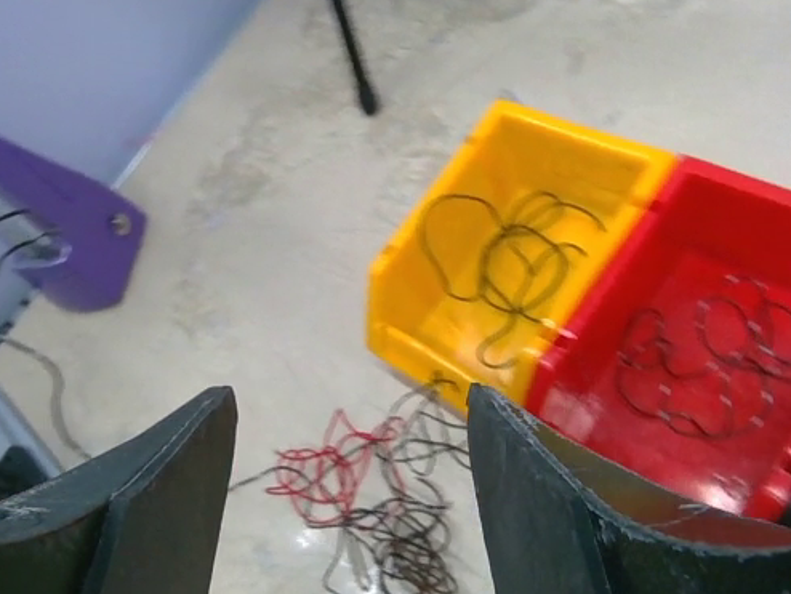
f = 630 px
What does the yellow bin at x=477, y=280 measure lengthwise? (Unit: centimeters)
18.0 cm.
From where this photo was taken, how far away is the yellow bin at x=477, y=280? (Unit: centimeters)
44.2 cm.
